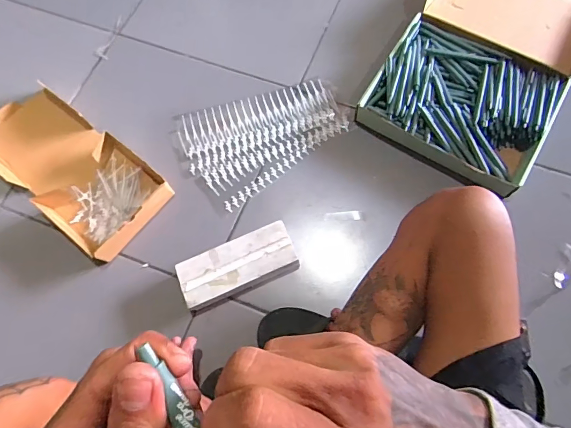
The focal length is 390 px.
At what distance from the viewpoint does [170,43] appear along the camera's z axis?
787 millimetres

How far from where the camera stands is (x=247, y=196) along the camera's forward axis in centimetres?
68.6

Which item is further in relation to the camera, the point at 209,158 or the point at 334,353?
the point at 209,158

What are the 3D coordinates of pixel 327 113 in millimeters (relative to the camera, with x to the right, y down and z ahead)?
(79, -188, 710)

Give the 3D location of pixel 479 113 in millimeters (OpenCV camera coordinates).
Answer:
(332, -172, 636)

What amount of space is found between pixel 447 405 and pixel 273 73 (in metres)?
0.675

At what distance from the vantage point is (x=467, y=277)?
0.463 metres

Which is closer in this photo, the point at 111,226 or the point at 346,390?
the point at 346,390

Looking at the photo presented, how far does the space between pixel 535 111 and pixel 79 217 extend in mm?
796

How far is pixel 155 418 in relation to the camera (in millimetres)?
172

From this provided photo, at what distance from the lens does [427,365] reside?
1.568ft

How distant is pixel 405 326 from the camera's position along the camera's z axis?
1.576 ft

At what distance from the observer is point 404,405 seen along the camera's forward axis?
17.5cm

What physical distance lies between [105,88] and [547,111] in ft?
2.637

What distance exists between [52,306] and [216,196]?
295 mm

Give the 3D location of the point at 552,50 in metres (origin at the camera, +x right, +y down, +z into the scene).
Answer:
(0.481, -0.295, 0.656)

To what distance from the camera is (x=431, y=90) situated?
0.657 metres

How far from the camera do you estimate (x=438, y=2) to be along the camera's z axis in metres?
0.715

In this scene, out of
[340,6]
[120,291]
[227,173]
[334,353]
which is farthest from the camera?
[340,6]

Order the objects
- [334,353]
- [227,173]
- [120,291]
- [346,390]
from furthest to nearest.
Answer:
[227,173] → [120,291] → [334,353] → [346,390]

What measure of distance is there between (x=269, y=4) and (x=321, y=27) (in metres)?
0.129

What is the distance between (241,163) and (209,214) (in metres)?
0.107

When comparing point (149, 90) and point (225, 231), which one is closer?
point (225, 231)
